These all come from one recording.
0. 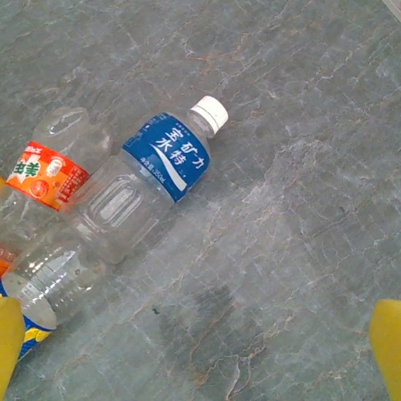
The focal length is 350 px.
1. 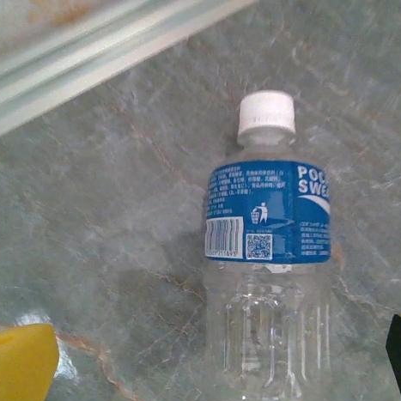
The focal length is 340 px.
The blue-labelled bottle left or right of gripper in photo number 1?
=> right
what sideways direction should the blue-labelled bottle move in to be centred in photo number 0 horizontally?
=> right
